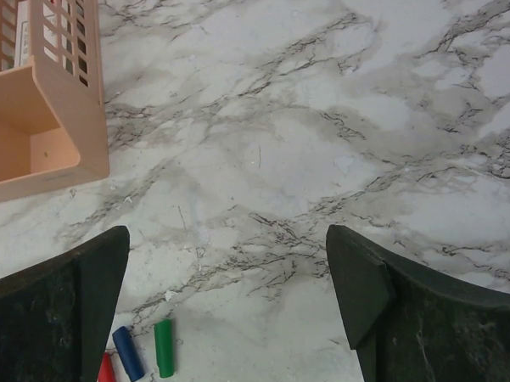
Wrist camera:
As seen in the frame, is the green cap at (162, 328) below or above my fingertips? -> below
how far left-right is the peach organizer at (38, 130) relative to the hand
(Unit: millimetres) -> 188 left
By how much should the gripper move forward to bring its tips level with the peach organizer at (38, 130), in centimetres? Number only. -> 17.1
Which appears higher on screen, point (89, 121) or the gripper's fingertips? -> point (89, 121)
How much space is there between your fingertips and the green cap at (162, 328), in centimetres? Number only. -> 15.2
